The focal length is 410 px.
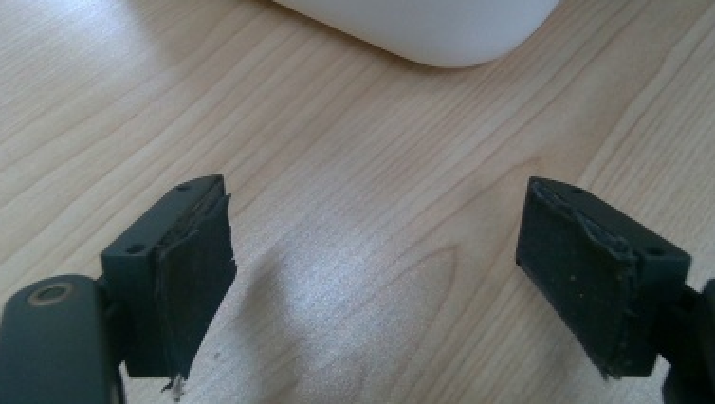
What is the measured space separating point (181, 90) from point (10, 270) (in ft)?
0.258

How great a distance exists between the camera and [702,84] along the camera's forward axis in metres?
0.139

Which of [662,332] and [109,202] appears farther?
[109,202]

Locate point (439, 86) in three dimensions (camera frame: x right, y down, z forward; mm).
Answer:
(28, -40, 144)

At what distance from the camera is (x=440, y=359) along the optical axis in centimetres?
10.5

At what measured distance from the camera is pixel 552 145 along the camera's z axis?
13.1 cm

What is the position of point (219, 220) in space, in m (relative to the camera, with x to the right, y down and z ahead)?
(-0.032, 0.004, 0.094)

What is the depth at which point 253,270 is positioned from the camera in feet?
0.387

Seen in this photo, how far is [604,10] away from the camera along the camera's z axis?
155 mm

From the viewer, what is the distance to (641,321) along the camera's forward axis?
71 mm

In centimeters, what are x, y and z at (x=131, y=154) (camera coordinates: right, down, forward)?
(-7.6, -1.6, 13.7)

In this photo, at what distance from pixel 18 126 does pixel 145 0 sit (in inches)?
2.77

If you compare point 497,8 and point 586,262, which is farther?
point 497,8

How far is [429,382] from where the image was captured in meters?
0.103

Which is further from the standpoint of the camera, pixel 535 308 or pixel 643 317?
pixel 535 308

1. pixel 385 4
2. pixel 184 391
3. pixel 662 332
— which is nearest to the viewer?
pixel 662 332

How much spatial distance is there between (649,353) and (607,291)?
1.3 cm

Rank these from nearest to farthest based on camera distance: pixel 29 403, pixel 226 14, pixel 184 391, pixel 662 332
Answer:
pixel 29 403 < pixel 662 332 < pixel 184 391 < pixel 226 14

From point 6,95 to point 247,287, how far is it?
124mm

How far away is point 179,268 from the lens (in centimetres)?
7.4

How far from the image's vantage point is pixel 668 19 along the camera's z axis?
0.151 meters

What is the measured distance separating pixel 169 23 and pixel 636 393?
196mm

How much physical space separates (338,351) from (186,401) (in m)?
0.041
